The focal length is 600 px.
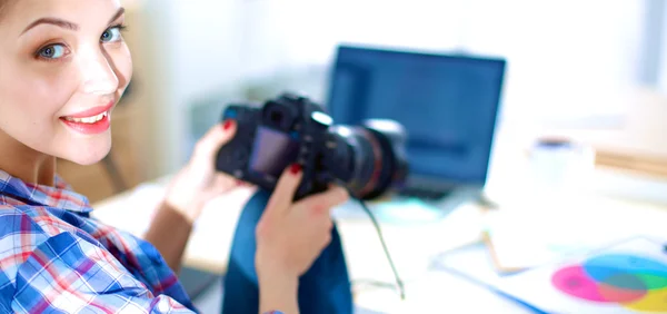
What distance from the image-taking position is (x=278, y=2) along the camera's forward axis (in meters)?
2.28

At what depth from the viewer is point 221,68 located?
97.0 inches

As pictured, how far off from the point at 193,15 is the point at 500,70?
1532 mm

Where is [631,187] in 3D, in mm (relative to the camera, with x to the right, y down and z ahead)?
(598, 61, 1212)

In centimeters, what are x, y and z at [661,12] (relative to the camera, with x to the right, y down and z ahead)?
(102, -45, 188)

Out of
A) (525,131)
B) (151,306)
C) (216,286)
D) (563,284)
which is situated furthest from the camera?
(525,131)

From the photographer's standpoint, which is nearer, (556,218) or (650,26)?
(556,218)

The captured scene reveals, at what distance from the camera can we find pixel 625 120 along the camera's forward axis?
1346 millimetres

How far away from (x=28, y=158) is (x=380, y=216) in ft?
2.17

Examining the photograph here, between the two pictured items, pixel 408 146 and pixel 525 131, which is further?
pixel 525 131

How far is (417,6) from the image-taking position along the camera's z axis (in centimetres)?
220

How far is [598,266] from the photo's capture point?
0.84 m

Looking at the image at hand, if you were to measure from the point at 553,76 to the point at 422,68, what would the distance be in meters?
1.01

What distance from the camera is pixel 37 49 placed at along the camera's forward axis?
1.77ft

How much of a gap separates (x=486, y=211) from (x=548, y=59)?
1.09 meters

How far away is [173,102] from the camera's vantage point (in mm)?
2498

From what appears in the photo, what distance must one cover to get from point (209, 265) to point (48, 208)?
0.42 meters

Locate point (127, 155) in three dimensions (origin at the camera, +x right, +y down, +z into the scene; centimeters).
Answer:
(-84, -1, 245)

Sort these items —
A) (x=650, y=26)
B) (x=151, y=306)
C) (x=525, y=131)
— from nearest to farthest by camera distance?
(x=151, y=306), (x=525, y=131), (x=650, y=26)

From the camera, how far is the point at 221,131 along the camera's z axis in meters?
0.94

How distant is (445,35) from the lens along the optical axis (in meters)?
2.22

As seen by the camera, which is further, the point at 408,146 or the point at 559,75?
the point at 559,75

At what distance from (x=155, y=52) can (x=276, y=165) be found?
176 cm
